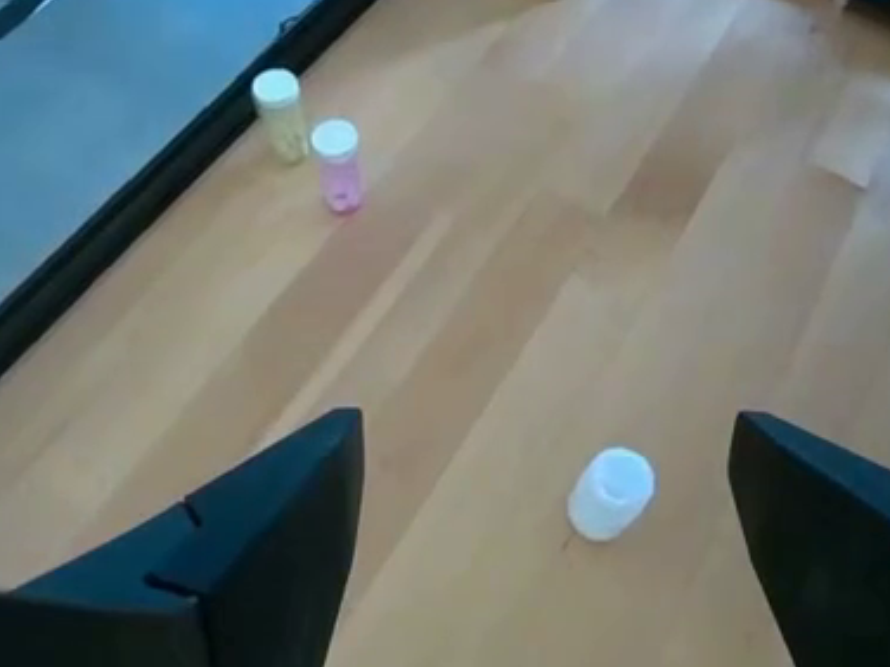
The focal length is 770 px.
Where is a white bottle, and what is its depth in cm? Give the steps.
Location: (616, 483)
Opposite edges: (586, 469), (636, 520)
Size in pixels = sqrt((636 - 586)^2 + (520 - 469)^2) = 71 px
True size: about 3.4 cm
Depth = focal length * true size / size in pixels = 770 * 3.4 / 71 = 36.9 cm
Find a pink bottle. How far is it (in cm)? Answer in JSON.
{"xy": [337, 140], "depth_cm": 44.3}
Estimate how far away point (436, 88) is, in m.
0.552
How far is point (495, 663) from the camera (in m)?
0.374
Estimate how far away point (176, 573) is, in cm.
6.2
